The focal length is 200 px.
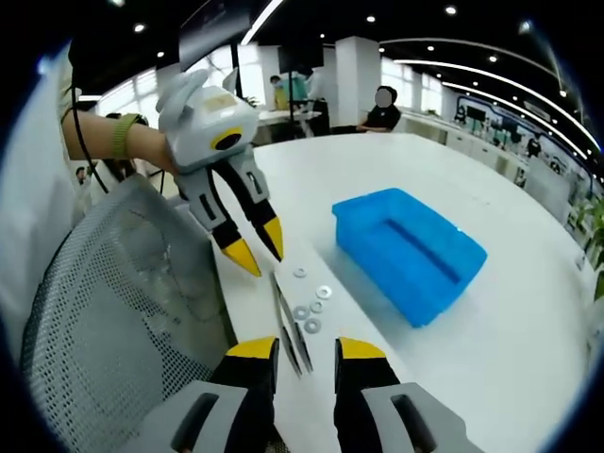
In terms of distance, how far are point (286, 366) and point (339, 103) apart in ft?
14.668

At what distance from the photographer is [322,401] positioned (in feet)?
0.395

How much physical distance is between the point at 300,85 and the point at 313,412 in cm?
196.8

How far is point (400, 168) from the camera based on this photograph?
474 mm

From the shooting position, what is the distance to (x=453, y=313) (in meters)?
0.165

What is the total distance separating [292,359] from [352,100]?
164.44 inches

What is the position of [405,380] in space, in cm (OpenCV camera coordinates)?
(8.6, 11.9, 12.4)

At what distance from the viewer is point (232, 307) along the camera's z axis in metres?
0.192

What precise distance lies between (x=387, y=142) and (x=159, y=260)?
0.871 m

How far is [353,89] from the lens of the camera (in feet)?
9.451

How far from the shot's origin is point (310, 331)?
0.559 ft

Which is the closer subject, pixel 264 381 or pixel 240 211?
pixel 264 381

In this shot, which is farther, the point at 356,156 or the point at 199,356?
the point at 356,156

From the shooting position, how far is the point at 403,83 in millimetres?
3581

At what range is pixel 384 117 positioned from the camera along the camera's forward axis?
1.657m

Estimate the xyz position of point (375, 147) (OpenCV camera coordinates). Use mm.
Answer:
(255, -342, 633)

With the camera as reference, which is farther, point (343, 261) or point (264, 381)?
point (343, 261)
